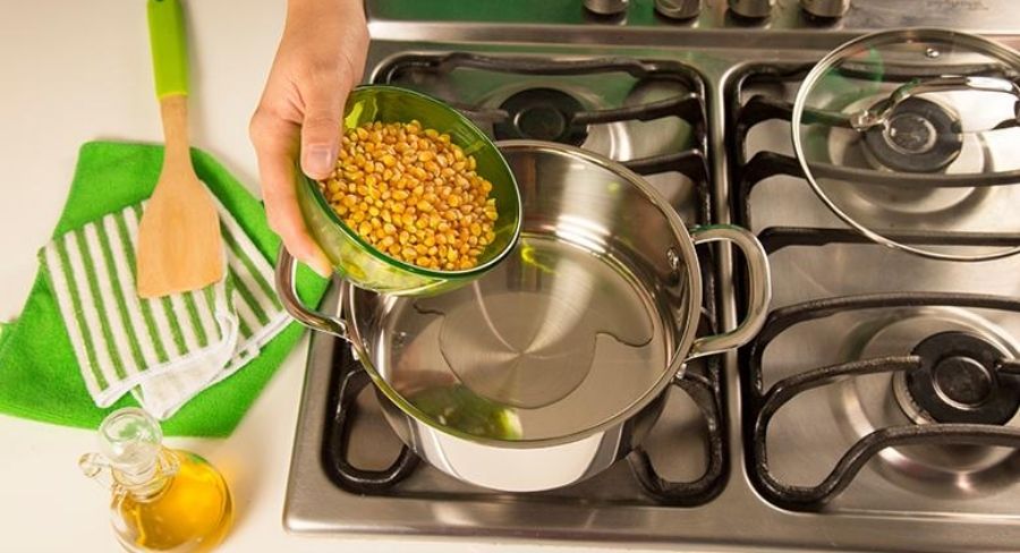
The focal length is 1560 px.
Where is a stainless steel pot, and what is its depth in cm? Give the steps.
Position in the image: (545, 331)
Endpoints: (385, 413), (739, 229)
Size in the image = sqrt((739 - 385)^2 + (413 - 229)^2) = 399 px
Physical size: about 28.2 cm
Depth = focal length * physical size / size in the image = 1560 * 28.2 / 399 = 110.3 cm
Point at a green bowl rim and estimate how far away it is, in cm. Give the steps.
Position in the image: (394, 260)
Endpoints: (351, 94), (508, 253)
Size in the image = sqrt((508 - 351)^2 + (253 - 94)^2) = 223 px
Physical size: about 13.6 cm
Depth = focal length * physical size / size in the image = 1560 * 13.6 / 223 = 95.1 cm
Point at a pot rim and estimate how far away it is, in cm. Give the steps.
Position in the image: (623, 413)
Endpoints: (396, 406), (691, 239)
Size in the image = sqrt((691 - 396)^2 + (406 - 239)^2) = 339 px
Physical size: about 21.8 cm
Depth = focal length * physical size / size in the image = 1560 * 21.8 / 339 = 100.3 cm
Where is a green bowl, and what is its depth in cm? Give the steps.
Position in the image: (379, 262)
Endpoints: (365, 287), (456, 110)
Size in the image = sqrt((456 - 365)^2 + (287 - 110)^2) = 199 px
Physical size: about 13.0 cm
Depth = focal length * physical size / size in the image = 1560 * 13.0 / 199 = 101.9 cm
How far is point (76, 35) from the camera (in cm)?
125.9
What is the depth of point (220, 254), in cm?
111.8
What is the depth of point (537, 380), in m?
1.085
